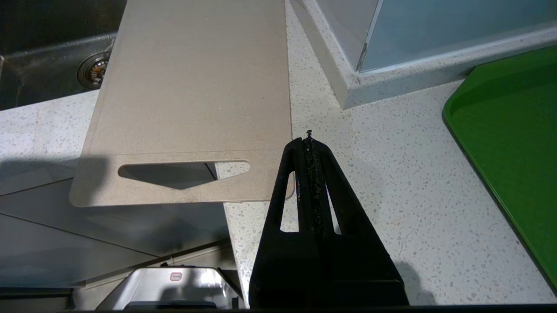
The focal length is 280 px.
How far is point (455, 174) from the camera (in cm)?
33.3
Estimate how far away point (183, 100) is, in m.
0.38
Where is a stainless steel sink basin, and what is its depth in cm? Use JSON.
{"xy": [57, 31], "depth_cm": 66.0}
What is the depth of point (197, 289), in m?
0.85
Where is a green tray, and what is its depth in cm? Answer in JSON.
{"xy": [499, 110], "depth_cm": 37.1}
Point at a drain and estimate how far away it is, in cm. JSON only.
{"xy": [92, 70], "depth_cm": 66.7}
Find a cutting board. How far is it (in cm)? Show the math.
Location: (192, 107)
Edges: (96, 103), (289, 103)
Apparent size = 289 - 96 = 193 px
Actual size ≈ 26.2 cm
Depth = focal length · actual size / apparent size = 280 · 26.2 / 193 = 38.0 cm
